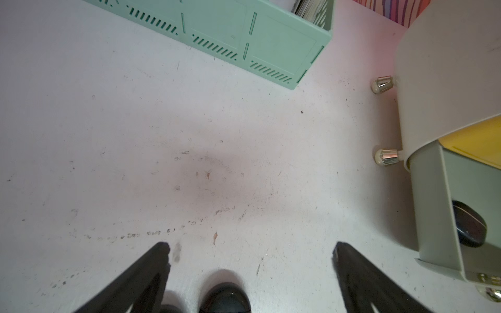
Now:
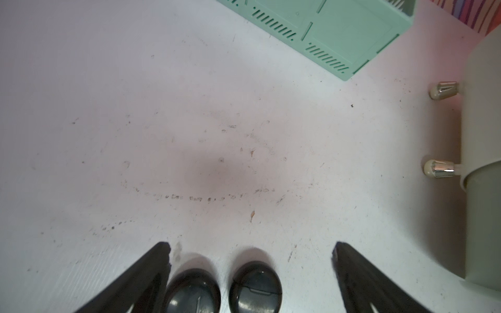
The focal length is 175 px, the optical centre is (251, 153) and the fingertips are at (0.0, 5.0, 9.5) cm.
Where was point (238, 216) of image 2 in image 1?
[201, 241]
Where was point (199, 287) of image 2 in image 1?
out of view
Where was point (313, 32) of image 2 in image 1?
[252, 51]
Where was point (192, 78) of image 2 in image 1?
[138, 111]
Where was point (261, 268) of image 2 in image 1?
[228, 290]
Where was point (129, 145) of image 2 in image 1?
[76, 192]
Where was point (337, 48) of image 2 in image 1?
[277, 62]
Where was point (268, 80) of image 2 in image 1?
[218, 101]
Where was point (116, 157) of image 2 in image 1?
[62, 207]
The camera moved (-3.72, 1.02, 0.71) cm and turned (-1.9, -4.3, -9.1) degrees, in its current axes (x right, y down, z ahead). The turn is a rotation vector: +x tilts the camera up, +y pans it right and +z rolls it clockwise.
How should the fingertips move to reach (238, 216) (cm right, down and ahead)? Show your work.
Match in image 1: (201, 241)
Lens distortion: small
Corrected for the turn = (201, 241) rotated by (1.9, 4.3, 9.1) degrees = (203, 225)
Parallax in x = 203 − 238 = -35 px
Pixels from centre = 203 − 251 = -48 px
Depth = (focal length × move right − pixels from centre × move ahead) ÷ parallax = (175 × (-3.72) − (-48) × 0.71) ÷ (-35) = (-651 − (-34.08)) ÷ (-35) = -616.92 ÷ (-35) = 17.6 cm
Right of the camera ≈ -1.3 cm
Down from the camera ≈ 5.9 cm
From the fingertips = (right, down, depth) − fingertips = (-1.3, 5.9, 17.6) − (0.0, 5.0, 9.5) = (-1.3, 0.9, 8.1) cm
If I closed now, would that point be between the fingertips? no
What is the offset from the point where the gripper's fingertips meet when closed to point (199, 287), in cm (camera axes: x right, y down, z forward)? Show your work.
Match in image 1: out of view, so can't triangulate
Estimated depth ≈ 14.5 cm
Right of the camera ≈ -4.3 cm
Down from the camera ≈ 10.4 cm
From the fingertips = (right, down, depth) − fingertips = (-4.3, 10.4, 14.5) − (0.0, 5.0, 9.5) = (-4.3, 5.4, 5.0) cm
If I closed now, would that point be between the fingertips? no
